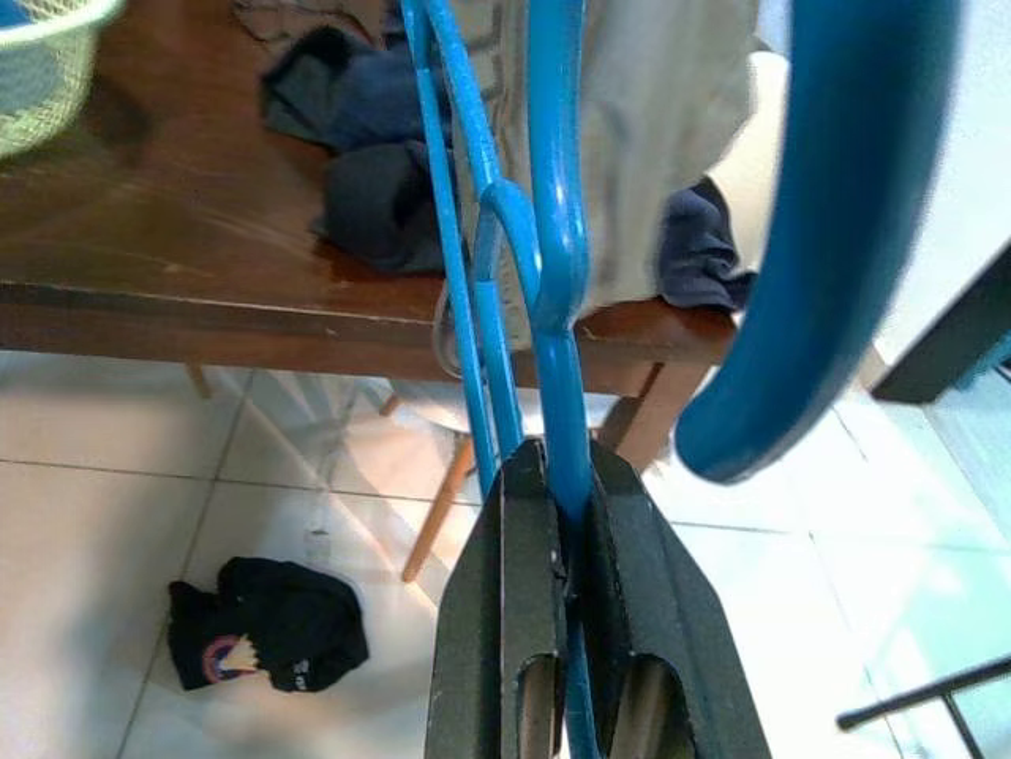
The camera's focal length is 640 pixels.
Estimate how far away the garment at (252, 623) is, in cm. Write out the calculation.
Real size ~ 24.5 cm
Opposite edges: (171, 622), (361, 626)
Apparent size = sqrt((361 - 171)**2 + (626 - 622)**2) = 190 px
Depth = focal length * real size / apparent size = 640 * 24.5 / 190 = 82.5 cm
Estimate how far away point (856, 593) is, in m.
1.121
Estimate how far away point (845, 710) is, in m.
0.971
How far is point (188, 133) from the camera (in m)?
0.497
